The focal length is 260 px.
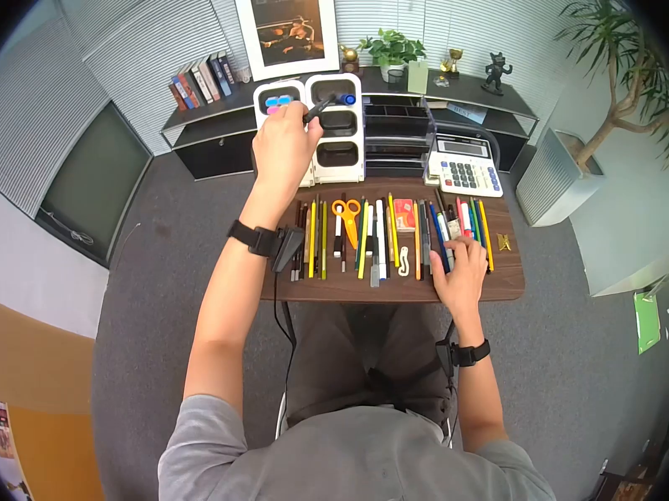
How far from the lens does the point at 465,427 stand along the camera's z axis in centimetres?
31.2

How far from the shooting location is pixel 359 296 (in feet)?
1.428

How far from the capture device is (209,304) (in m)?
0.295

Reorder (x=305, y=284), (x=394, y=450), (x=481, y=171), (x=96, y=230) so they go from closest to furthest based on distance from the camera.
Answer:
(x=394, y=450)
(x=305, y=284)
(x=481, y=171)
(x=96, y=230)

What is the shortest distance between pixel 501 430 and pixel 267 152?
559 millimetres

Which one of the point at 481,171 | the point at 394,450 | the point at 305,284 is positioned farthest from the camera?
the point at 481,171

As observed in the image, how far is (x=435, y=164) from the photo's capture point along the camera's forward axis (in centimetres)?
52.2

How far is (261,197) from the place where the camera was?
1.007 feet

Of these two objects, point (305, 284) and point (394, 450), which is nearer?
point (394, 450)

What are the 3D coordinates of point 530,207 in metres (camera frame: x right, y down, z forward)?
(1.146, -0.269, 1.160)

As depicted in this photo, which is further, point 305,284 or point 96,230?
point 96,230

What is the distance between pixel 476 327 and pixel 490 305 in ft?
2.889

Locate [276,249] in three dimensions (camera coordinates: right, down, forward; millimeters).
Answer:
(-78, -2, 343)

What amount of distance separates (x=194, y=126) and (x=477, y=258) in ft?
5.484

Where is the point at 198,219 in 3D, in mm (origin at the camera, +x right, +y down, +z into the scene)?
(-854, -202, 1445)

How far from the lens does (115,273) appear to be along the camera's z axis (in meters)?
1.364

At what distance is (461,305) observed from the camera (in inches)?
14.97

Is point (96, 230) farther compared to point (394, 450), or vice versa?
point (96, 230)

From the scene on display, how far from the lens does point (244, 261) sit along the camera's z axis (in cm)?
30.3

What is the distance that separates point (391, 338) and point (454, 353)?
22.6 cm

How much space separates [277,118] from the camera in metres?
0.280

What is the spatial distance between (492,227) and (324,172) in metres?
0.377

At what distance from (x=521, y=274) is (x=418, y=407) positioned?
1.157ft
